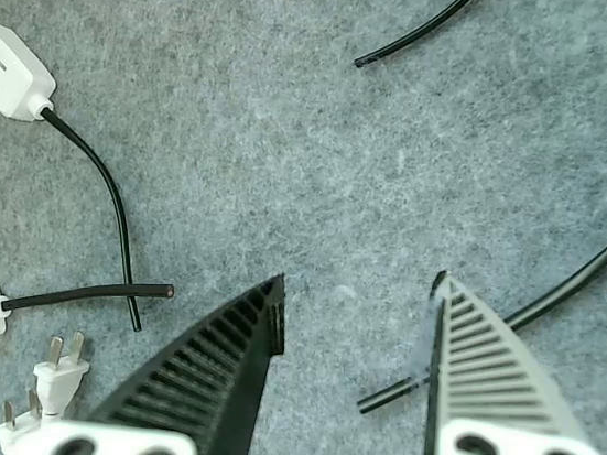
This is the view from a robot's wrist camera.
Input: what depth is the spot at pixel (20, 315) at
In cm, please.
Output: Approx. 26.4 centimetres
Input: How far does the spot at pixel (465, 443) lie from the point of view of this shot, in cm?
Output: Approx. 7.6 centimetres
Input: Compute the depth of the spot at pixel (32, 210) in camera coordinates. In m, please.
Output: Approx. 0.261 metres
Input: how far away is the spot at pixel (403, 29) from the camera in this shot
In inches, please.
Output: Approx. 7.4 inches
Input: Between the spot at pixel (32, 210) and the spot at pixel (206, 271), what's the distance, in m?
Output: Approx. 0.110 metres
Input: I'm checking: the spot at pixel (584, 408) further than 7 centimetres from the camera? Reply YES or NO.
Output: YES
